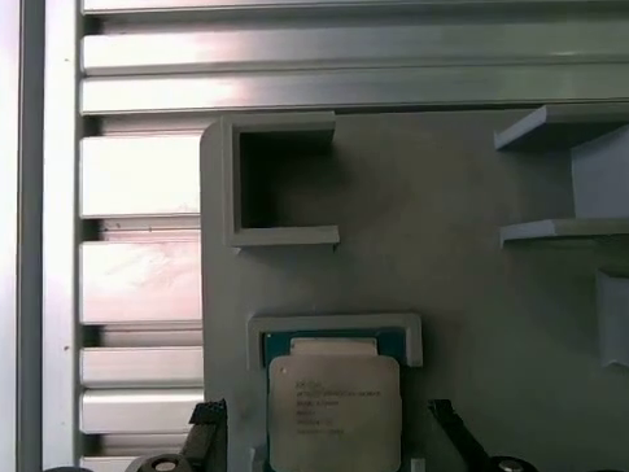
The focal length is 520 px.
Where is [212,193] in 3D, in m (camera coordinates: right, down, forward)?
(-0.037, -0.015, 0.186)

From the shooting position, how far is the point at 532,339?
0.19 m

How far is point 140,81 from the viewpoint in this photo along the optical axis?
19.4 cm

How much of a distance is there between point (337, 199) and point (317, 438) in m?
0.08

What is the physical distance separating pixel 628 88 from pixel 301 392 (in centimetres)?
16.5

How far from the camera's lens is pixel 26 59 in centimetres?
19.3

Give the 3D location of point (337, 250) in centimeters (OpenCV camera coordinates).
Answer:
(0.8, 0.5, 18.6)

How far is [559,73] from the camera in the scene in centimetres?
19.6

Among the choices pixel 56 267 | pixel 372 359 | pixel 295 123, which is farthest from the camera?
pixel 56 267

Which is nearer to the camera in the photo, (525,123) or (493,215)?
(525,123)

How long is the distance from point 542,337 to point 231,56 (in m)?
0.15

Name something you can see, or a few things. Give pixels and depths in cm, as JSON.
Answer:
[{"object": "cpu", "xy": [332, 425], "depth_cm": 16.8}]

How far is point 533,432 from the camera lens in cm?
18.6

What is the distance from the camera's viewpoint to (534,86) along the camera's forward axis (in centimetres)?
19.6

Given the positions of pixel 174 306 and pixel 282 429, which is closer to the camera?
pixel 282 429

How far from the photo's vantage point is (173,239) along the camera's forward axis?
0.632ft

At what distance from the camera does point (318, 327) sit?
0.17 m

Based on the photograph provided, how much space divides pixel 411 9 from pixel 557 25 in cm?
5.6
